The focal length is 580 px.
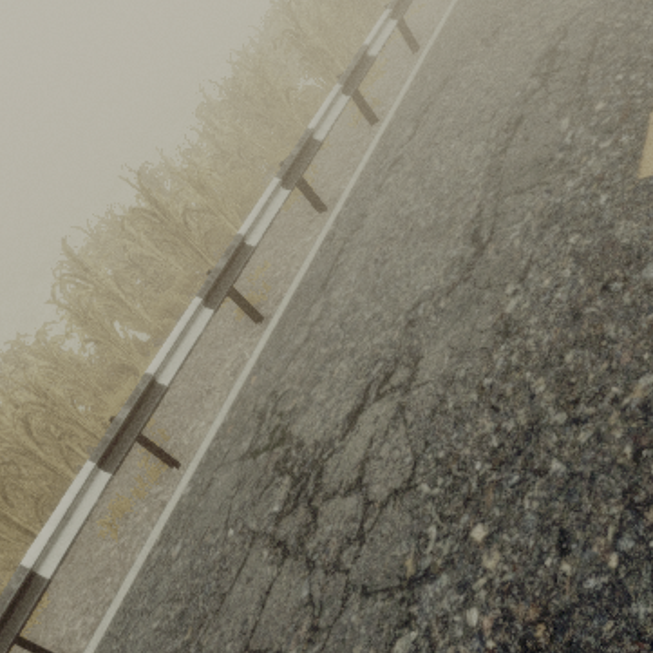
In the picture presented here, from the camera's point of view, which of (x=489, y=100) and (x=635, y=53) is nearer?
(x=635, y=53)

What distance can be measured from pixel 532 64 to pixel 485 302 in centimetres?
355

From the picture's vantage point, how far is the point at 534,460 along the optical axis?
333cm

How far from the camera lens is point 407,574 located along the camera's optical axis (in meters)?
3.30

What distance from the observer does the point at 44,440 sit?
678cm

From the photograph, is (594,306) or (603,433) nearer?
(603,433)

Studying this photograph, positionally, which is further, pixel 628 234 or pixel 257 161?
pixel 257 161

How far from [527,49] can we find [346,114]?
3.93 metres

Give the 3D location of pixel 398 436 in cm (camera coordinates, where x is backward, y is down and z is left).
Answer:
(-405, 76, -47)

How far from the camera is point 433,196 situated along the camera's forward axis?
19.8 feet

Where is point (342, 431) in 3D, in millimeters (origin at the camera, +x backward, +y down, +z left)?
(-4445, 804, -97)

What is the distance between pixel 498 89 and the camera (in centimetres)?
674

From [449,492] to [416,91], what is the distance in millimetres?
6563

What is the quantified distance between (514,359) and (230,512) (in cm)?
248

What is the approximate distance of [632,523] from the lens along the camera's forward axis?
112 inches

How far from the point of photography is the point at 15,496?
20.5 ft

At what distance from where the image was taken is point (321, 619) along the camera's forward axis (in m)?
3.41

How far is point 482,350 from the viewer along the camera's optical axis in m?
4.15

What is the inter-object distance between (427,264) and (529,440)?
2183 mm

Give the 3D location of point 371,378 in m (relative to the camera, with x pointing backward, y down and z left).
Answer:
(-4.66, 0.42, -0.33)

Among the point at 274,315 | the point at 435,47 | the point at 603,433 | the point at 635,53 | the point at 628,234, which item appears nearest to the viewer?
the point at 603,433

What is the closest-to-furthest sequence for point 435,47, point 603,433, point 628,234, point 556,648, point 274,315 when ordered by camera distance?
point 556,648 → point 603,433 → point 628,234 → point 274,315 → point 435,47

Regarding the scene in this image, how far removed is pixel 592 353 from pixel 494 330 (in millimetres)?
730
